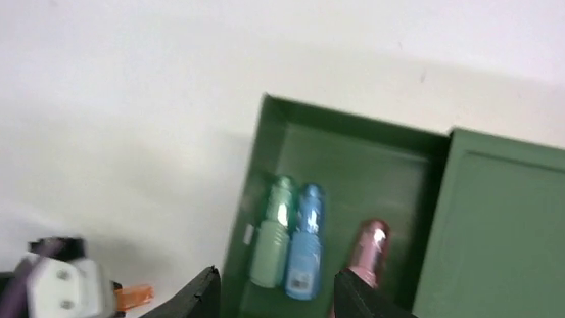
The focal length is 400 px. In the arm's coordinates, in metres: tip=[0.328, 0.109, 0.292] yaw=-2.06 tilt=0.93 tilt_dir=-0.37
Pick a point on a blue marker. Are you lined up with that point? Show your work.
Blue marker: at (302, 276)
Where the gripper would land if lowered vertically: (311, 259)
Gap right in the image ≈ -0.006 m
Gap up in the image ≈ -0.012 m
Image right, in the arm's axes = (cos(yaw), sin(yaw)) = (cos(-2.06), sin(-2.06)) = (-0.470, -0.883)
Image up, in the arm's axes = (-sin(yaw), cos(yaw)) = (0.883, -0.470)
Move = gap right × image right + gap up × image up = -0.006 × (-0.470, -0.883) + (-0.012) × (0.883, -0.470) = (-0.008, 0.011) m
New position = tip + move = (0.328, 0.109) + (-0.008, 0.011) = (0.320, 0.120) m
Length of the move = √((-0.008)² + 0.011²) = 0.014 m
Lined up (within 0.02 m)? 0.014 < 0.02, so yes
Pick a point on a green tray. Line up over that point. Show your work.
Green tray: at (377, 169)
Where the gripper would land if lowered vertically: (311, 259)
Gap right in the image ≈ 0.049 m
Gap up in the image ≈ 0.067 m
Image right, in the arm's axes = (cos(yaw), sin(yaw)) = (cos(-2.06), sin(-2.06)) = (-0.470, -0.883)
Image up, in the arm's axes = (-sin(yaw), cos(yaw)) = (0.883, -0.470)
Move = gap right × image right + gap up × image up = 0.049 × (-0.470, -0.883) + 0.067 × (0.883, -0.470) = (0.036, -0.075) m
New position = tip + move = (0.328, 0.109) + (0.036, -0.075) = (0.364, 0.034) m
Length of the move = √(0.036² + (-0.075)²) = 0.083 m
Already lined up (within 0.02 m)? 0.083 ≥ 0.02, so no
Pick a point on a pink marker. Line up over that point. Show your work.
Pink marker: at (371, 251)
Where the gripper would land if lowered vertically: (311, 259)
Gap right in the image ≈ 0.043 m
Gap up in the image ≈ 0.006 m
Image right, in the arm's axes = (cos(yaw), sin(yaw)) = (cos(-2.06), sin(-2.06)) = (-0.470, -0.883)
Image up, in the arm's axes = (-sin(yaw), cos(yaw)) = (0.883, -0.470)
Move = gap right × image right + gap up × image up = 0.043 × (-0.470, -0.883) + 0.006 × (0.883, -0.470) = (-0.015, -0.041) m
New position = tip + move = (0.328, 0.109) + (-0.015, -0.041) = (0.313, 0.068) m
Length of the move = √((-0.015)² + (-0.041)²) = 0.044 m
Already lined up (within 0.02 m)? 0.044 ≥ 0.02, so no
